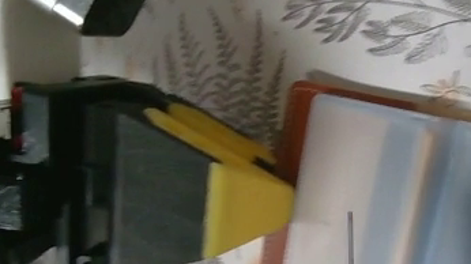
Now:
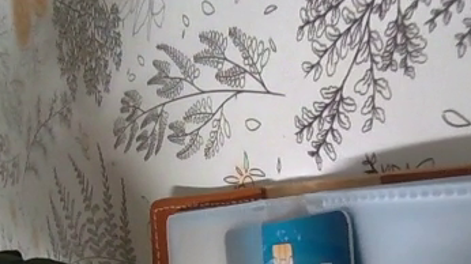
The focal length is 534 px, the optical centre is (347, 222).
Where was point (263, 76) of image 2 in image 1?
out of view
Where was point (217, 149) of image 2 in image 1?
[423, 58]
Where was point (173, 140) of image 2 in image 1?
[369, 36]
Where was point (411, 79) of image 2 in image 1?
out of view
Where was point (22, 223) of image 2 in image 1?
[110, 53]
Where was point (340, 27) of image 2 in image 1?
out of view
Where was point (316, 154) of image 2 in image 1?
out of view
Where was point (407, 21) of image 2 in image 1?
out of view
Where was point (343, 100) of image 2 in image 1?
out of view
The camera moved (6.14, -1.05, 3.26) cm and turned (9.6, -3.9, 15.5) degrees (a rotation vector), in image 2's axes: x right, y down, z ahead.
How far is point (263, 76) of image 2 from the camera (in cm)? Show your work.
In image 1: out of view, so can't triangulate
Estimated depth ~ 12.7 cm
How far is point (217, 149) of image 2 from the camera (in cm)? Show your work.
In image 1: (423, 58)
Lens distortion: small
Corrected for the turn = (423, 58) rotated by (-9.6, 3.9, -15.5) degrees = (423, 131)
Parallax in x = 423 - 217 = 206 px
Pixels from centre = 423 - 347 = 76 px
Depth = (focal length * move right - pixels from centre * move ahead) / parallax = (534 * 6.14 - 76 * 3.26) / 206 = (3278.76 - 247.76) / 206 = 3031 / 206 = 14.7 cm
